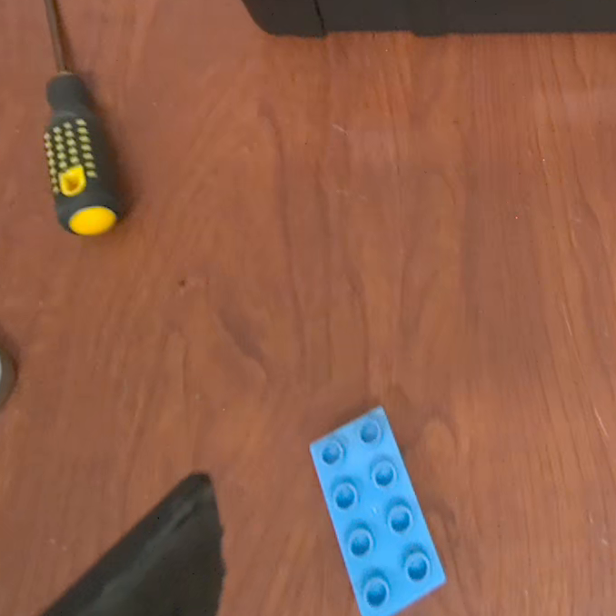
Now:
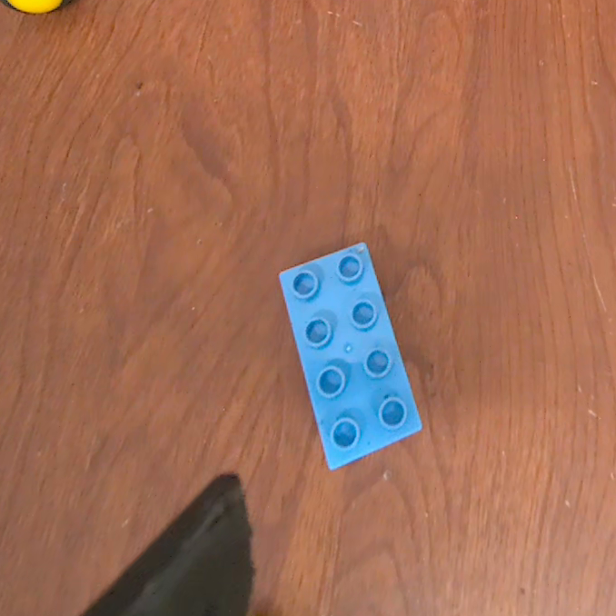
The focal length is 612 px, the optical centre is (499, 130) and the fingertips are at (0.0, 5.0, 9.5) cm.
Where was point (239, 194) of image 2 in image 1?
[272, 371]
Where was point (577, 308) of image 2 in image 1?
[582, 440]
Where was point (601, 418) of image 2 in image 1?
[615, 547]
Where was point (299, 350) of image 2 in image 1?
[331, 515]
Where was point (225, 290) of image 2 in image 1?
[266, 462]
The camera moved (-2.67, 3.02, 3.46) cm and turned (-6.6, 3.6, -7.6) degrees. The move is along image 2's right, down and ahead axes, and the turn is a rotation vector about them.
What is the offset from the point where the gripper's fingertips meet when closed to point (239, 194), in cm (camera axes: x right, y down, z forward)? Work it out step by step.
Same point in image 1: (272, 371)
Lens distortion: small, but non-square pixels can throw off triangulation
Depth ~ 23.8 cm
Right of the camera ~ -10.1 cm
Down from the camera ~ 2.3 cm
From the fingertips = (right, down, depth) - fingertips = (-10.1, 2.3, 23.8) - (0.0, 5.0, 9.5) = (-10.1, -2.7, 14.3) cm
Between the fingers? no
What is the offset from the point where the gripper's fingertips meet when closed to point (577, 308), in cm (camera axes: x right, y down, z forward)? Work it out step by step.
Same point in image 1: (582, 440)
Lens distortion: small
With the camera's turn undone = (582, 440) rotated by (6.6, -3.6, 7.6) degrees = (505, 360)
Parallax in x = 505 - 577 = -72 px
Pixels from centre = 505 - 499 = 6 px
Depth = (focal length * move right - pixels from centre * move ahead) / parallax = (612 * (-2.67) - 6 * 3.46) / (-72) = (-1634.04 - 20.76) / (-72) = -1654.8 / (-72) = 23.0 cm
Right of the camera ~ 2.9 cm
Down from the camera ~ 6.2 cm
From the fingertips = (right, down, depth) - fingertips = (2.9, 6.2, 23.0) - (0.0, 5.0, 9.5) = (2.9, 1.2, 13.5) cm
Between the fingers? no
